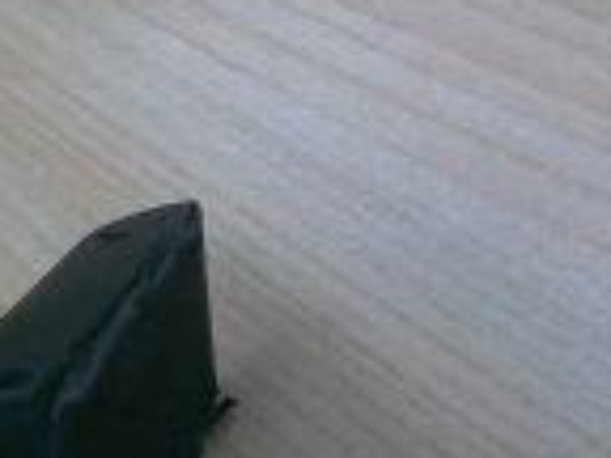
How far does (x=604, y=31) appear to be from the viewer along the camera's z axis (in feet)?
0.405

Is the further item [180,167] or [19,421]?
[180,167]

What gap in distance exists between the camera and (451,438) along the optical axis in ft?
0.333

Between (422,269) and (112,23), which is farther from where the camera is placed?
(112,23)

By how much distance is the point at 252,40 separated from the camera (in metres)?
0.131

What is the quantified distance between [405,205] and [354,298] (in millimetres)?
14

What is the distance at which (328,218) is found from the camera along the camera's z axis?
11.6cm

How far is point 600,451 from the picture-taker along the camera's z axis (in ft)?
0.322

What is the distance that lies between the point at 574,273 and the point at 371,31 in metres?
0.045

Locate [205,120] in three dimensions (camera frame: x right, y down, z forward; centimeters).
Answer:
(-1.3, -1.4, 12.5)

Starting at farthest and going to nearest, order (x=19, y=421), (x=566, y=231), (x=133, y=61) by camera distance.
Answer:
(x=133, y=61) > (x=566, y=231) > (x=19, y=421)

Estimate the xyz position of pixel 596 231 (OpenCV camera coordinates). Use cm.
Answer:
(3.6, 0.0, 11.0)

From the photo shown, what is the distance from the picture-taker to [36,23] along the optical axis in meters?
0.137

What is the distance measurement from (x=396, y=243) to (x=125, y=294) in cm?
4.6

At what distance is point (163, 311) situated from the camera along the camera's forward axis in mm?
79

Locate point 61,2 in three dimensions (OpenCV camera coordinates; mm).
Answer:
(-34, -33, 138)

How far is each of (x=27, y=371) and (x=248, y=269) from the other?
0.169ft

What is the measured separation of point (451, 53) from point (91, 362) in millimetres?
75

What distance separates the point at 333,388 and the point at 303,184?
27mm

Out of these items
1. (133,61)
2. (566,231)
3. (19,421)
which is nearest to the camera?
(19,421)

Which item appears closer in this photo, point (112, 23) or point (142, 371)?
point (142, 371)

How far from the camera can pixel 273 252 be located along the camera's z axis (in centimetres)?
11.5

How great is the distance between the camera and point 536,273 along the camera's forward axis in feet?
0.356
